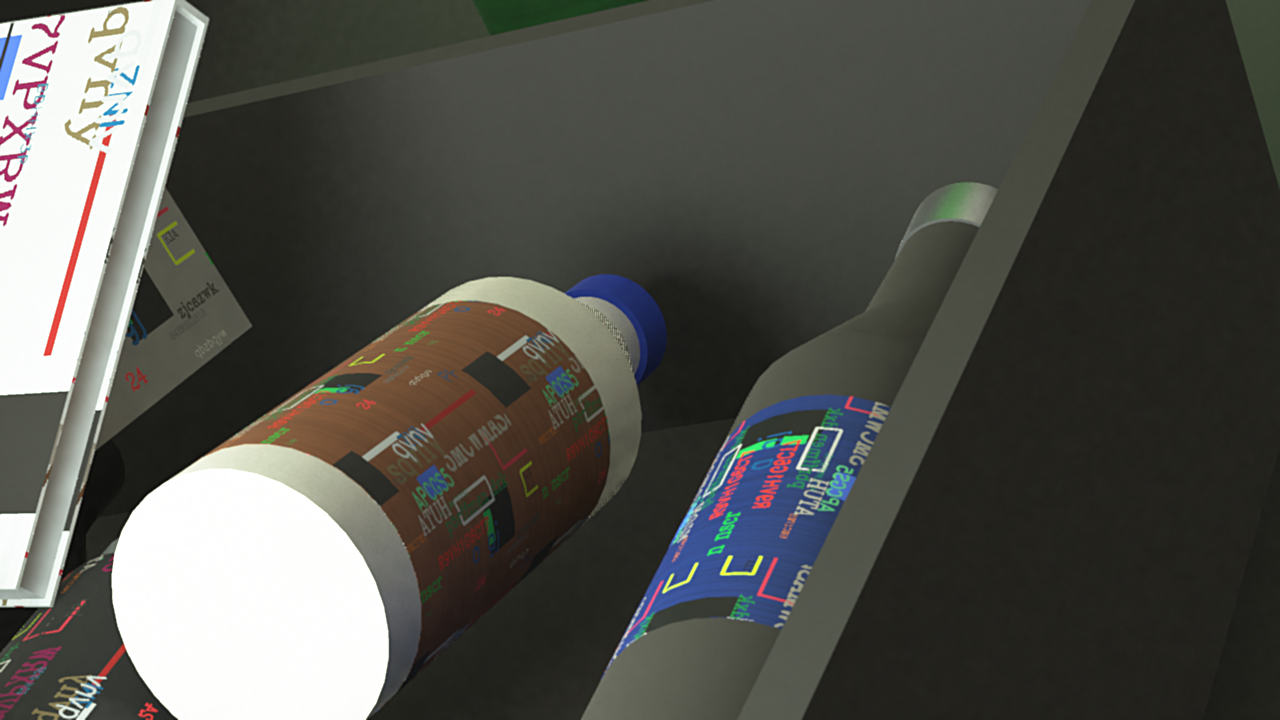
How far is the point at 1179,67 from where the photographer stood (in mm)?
702

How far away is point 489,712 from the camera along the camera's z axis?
0.742m

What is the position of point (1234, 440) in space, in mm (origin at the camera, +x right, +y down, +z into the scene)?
(133, 18, 696)

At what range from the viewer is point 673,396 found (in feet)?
2.767

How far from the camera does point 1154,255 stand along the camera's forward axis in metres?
0.661

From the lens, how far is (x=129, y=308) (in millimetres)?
714

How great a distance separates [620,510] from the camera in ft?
2.672

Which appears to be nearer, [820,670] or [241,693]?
[820,670]

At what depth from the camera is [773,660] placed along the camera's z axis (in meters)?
0.477

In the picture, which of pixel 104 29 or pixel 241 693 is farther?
pixel 104 29

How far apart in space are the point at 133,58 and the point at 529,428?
13.6 centimetres

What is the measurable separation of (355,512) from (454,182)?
8.74 inches

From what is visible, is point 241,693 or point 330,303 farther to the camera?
point 330,303

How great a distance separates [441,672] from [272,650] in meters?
0.139

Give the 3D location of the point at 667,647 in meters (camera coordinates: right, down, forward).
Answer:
(0.005, 0.051, 0.554)

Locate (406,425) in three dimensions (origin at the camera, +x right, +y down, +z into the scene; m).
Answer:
(-0.049, 0.014, 0.656)

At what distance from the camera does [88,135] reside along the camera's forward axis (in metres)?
0.729

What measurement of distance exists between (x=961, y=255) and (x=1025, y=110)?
0.294ft

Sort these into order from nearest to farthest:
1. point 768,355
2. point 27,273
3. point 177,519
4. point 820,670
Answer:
point 820,670 < point 177,519 < point 27,273 < point 768,355

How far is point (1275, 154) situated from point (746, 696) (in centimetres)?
39.5

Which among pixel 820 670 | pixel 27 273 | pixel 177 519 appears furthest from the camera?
pixel 27 273

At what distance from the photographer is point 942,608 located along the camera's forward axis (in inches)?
20.37

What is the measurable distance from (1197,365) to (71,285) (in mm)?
254
